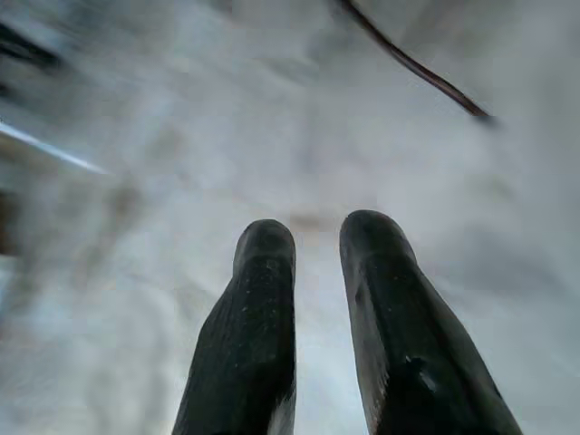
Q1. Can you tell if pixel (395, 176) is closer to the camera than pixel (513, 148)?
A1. no

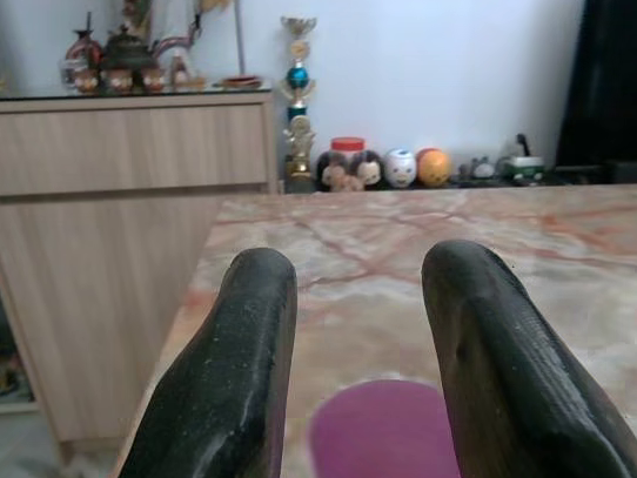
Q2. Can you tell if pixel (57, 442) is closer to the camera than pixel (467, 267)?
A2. no

